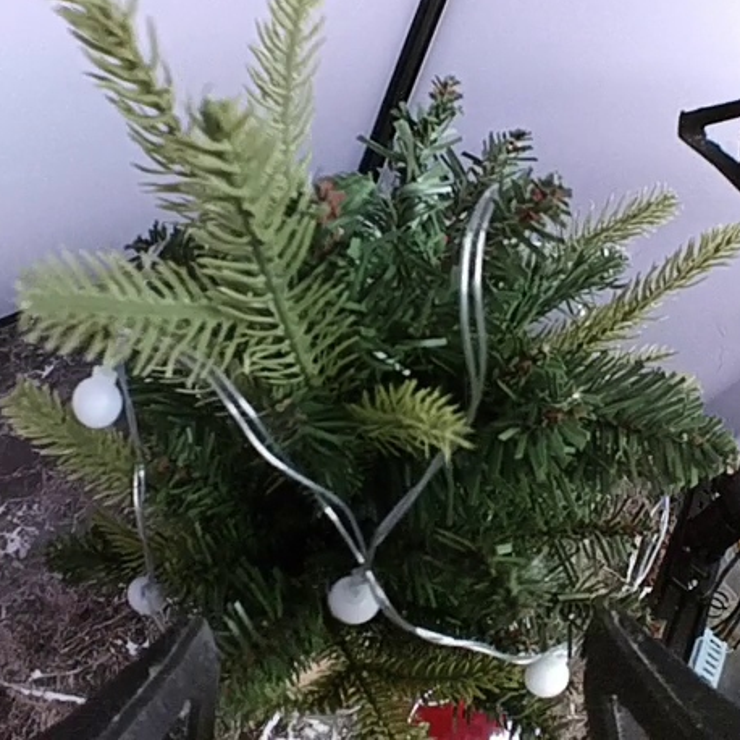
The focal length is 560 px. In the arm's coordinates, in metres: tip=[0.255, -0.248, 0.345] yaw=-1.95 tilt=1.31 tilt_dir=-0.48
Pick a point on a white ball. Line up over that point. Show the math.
White ball: at (96, 396)
Where the gripper would land: below the picture
Error right in the picture ≈ -0.082 m
Error up in the picture ≈ 0.068 m
Picture right, in the arm's axes = (cos(yaw), sin(yaw)) = (cos(-1.95), sin(-1.95)) = (-0.370, -0.929)
Picture up, in the arm's axes = (-sin(yaw), cos(yaw)) = (0.929, -0.370)
Move = error right * picture right + error up * picture up = -0.082 * (-0.370, -0.929) + 0.068 * (0.929, -0.370) = (0.094, 0.051) m
New position = tip + move = (0.255, -0.248) + (0.094, 0.051) = (0.349, -0.197) m
Length of the move = sqrt(0.094^2 + 0.051^2) = 0.107 m
Lined up already (within 0.02 m)? 0.107 >= 0.02, so no
